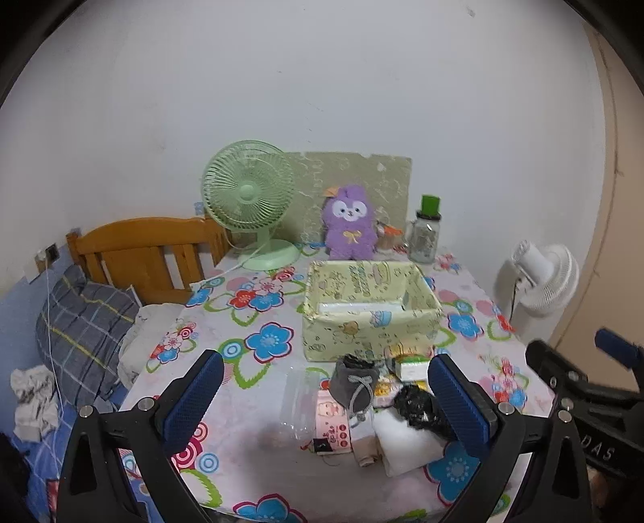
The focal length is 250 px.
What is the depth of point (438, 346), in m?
0.39
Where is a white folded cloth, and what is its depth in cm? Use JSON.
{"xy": [407, 447], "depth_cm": 22.5}
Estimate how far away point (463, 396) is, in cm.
7.4
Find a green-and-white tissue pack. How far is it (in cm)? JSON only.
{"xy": [411, 366], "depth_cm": 29.3}
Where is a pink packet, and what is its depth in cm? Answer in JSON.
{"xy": [332, 423], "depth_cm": 27.2}
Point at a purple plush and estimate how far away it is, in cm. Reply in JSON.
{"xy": [350, 229], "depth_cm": 63.8}
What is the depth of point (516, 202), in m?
0.68
